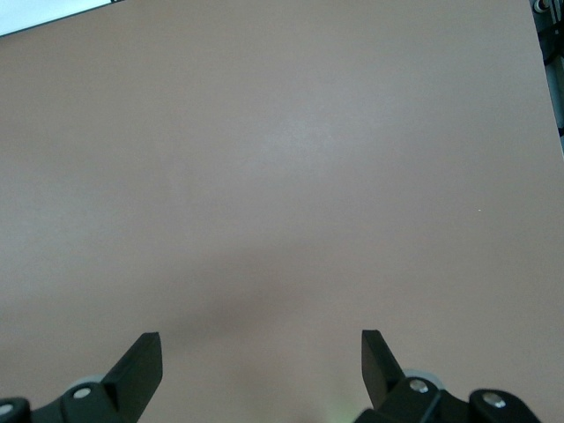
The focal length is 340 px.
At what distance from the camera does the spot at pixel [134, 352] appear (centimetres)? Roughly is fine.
Roughly 13 centimetres.
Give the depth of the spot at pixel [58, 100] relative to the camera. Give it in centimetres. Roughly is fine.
Roughly 65 centimetres.
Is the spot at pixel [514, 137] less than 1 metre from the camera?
Yes.
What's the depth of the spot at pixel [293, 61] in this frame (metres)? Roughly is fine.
Roughly 0.64 metres.
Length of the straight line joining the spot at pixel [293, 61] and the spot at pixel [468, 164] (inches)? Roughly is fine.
Roughly 15 inches.
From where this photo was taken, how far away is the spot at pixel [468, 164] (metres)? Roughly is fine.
Roughly 0.66 metres.
